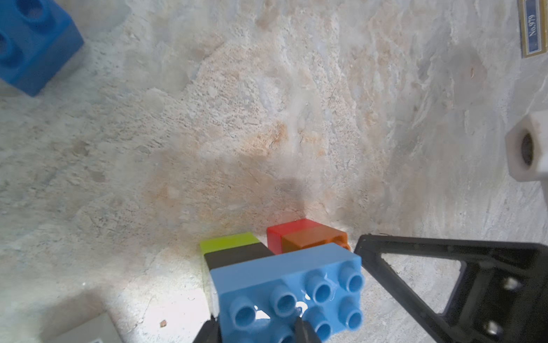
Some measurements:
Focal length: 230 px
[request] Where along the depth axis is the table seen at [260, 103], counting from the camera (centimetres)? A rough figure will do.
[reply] 14 centimetres.
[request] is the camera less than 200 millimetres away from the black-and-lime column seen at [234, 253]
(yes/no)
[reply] Yes.
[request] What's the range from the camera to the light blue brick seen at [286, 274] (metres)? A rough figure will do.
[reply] 0.08 metres.
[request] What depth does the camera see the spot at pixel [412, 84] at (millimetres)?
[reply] 198 millimetres.
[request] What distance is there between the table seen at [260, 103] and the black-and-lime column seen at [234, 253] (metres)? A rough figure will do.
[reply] 0.08 metres.
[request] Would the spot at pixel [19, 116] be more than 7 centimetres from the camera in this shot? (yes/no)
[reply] Yes.
